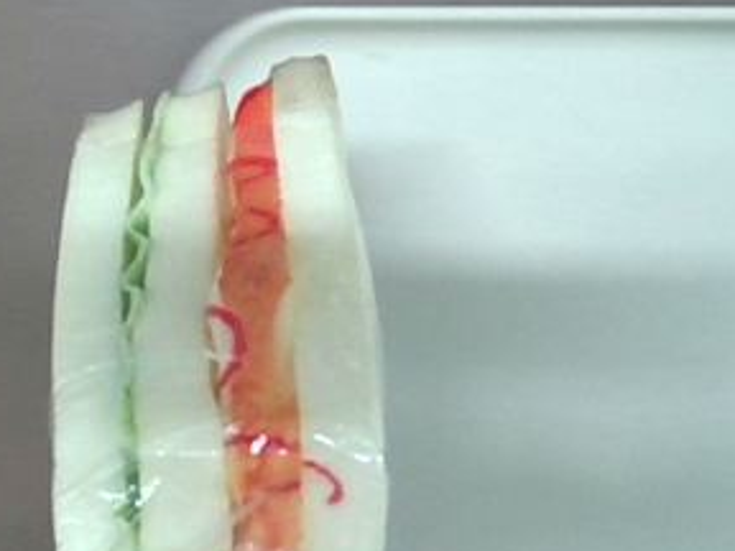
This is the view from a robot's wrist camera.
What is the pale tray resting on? The pale tray is resting on a grey surface.
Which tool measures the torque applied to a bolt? A torque wrench
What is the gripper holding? No gripper is visible in the photo, so it can't be seen holding anything.
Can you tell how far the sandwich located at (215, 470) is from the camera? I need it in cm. Approx. 13.2 centimeters.
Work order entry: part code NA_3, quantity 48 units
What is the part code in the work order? The part code is NA_3.
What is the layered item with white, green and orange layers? A wrapped sandwich
